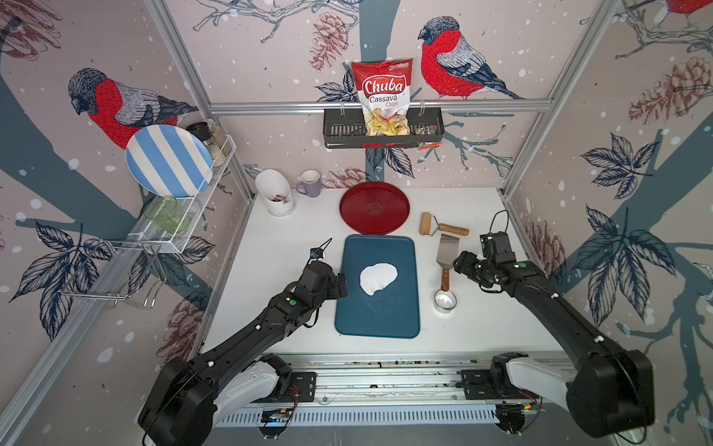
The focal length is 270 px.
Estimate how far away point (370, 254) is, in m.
1.023
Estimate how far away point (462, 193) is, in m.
1.239
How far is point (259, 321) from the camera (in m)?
0.539
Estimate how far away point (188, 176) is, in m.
0.775
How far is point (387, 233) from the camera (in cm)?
108.7
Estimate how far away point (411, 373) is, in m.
0.782
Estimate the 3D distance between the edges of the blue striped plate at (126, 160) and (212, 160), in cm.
19.9
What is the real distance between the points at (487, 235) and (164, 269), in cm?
88.7
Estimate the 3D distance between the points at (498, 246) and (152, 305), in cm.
83.2
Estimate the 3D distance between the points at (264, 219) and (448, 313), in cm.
81.2
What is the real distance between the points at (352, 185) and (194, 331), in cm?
81.2
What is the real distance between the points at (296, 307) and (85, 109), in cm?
61.4
